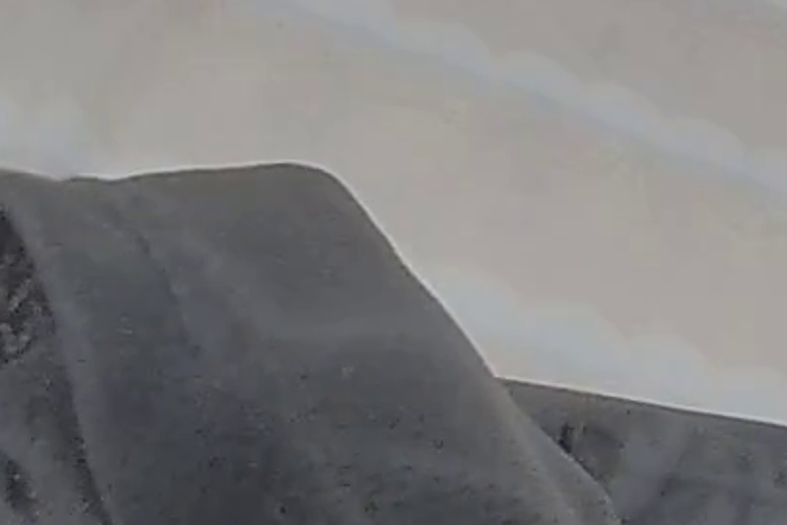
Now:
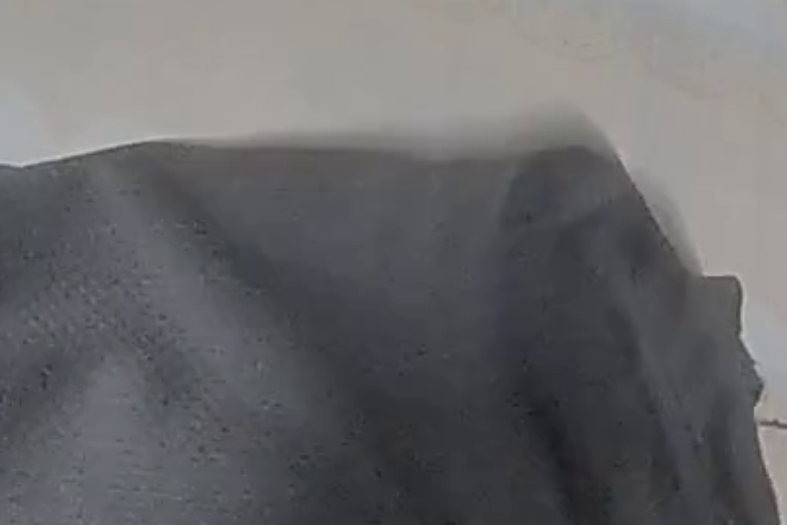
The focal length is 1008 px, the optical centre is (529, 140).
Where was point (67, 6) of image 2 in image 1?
out of view
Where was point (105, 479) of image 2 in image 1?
out of view
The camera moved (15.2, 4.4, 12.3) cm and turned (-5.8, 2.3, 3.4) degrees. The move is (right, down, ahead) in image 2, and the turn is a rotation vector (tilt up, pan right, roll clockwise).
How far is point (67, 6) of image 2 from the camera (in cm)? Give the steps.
Match in image 1: out of view, so can't triangulate
Estimated depth ~ 17.6 cm
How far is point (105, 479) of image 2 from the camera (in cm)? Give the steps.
Match in image 1: out of view, so can't triangulate
Estimated depth ~ 12.7 cm
